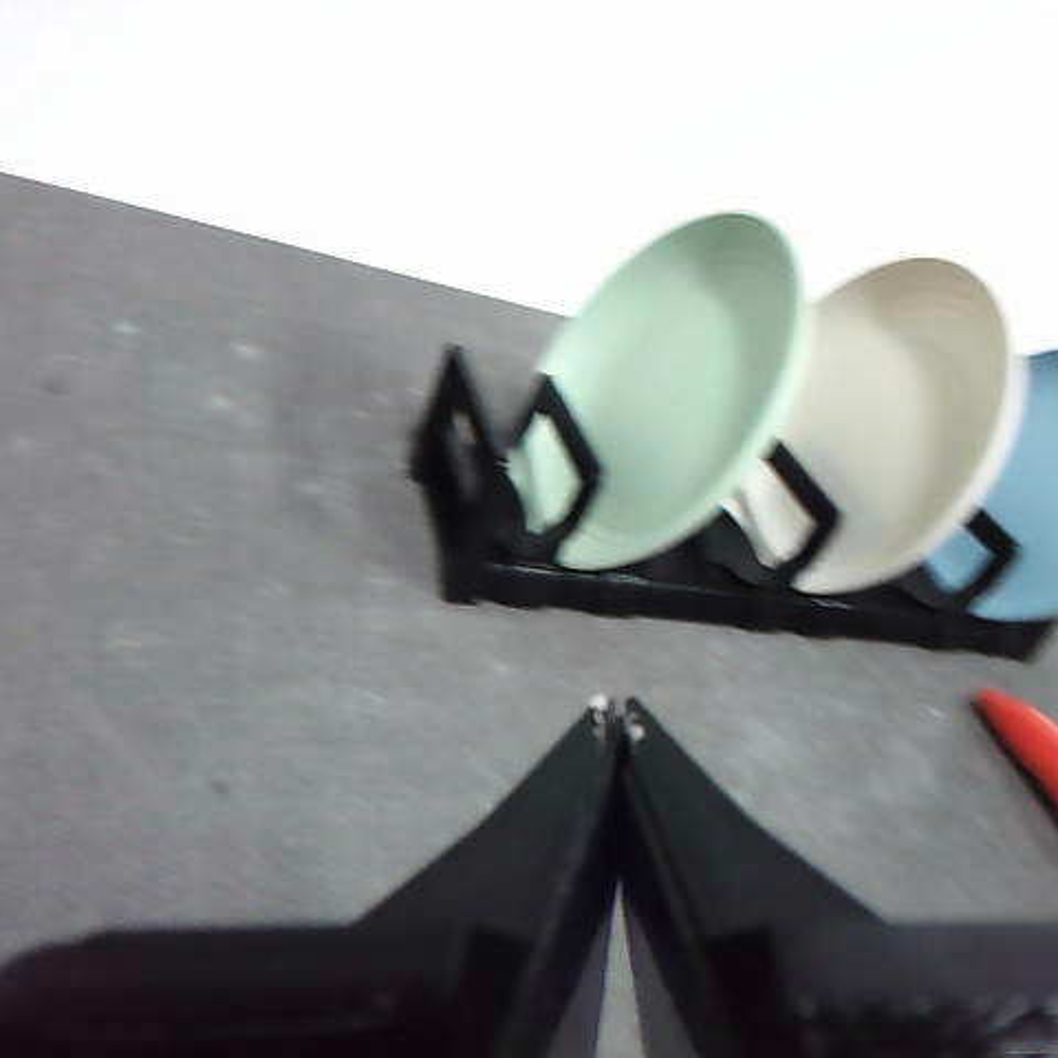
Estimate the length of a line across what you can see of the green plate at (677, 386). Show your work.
Physical size ≈ 18.5 cm
Opposite edges: (542, 534), (787, 242)
Apparent size = √((787 - 542)² + (534 - 242)²) = 381 px
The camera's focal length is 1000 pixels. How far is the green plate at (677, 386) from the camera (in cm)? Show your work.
Depth = focal length × physical size / apparent size = 1000 × 18.5 / 381 = 48.6 cm
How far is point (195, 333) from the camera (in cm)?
59.9
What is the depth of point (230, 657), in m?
0.393
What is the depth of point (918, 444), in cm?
58.7
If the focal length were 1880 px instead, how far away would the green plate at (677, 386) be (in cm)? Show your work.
Depth = focal length × physical size / apparent size = 1880 × 18.5 / 381 = 91.3 cm
